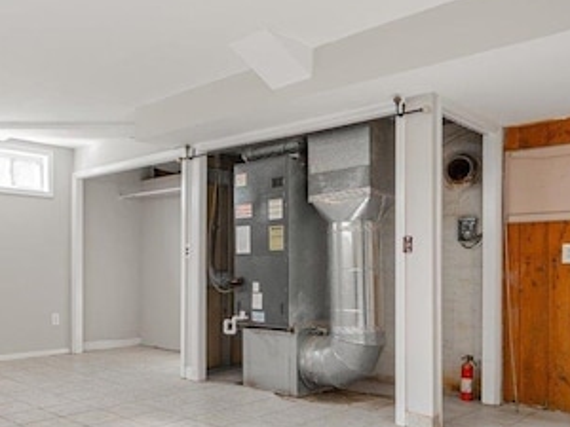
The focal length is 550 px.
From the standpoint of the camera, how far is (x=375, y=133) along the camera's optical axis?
4.59 m

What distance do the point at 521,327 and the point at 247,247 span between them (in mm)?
2366

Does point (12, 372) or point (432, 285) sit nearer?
point (432, 285)

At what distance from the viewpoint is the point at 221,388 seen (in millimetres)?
4974

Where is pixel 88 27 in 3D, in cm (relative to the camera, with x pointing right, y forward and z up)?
(-125, 345, 117)

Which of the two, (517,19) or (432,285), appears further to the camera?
(432,285)

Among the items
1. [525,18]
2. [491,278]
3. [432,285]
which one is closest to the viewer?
[525,18]

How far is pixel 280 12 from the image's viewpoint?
3404mm

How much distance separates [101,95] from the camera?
4861 mm

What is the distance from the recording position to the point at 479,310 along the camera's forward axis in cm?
498

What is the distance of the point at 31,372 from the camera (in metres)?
5.28

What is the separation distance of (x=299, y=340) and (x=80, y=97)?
9.57 ft

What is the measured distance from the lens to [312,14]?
11.3 feet

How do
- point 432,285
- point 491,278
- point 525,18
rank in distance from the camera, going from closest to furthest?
point 525,18 → point 432,285 → point 491,278

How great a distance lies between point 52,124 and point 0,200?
4.14 feet

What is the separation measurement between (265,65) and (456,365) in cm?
307

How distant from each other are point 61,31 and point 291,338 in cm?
304

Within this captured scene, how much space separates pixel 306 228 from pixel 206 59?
5.76 ft

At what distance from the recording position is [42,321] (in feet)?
20.9

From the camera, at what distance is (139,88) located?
4.69m

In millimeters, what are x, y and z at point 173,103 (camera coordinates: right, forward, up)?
(-1011, 4953, 977)

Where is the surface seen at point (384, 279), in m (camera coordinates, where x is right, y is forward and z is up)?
(0.87, 5.22, -0.62)
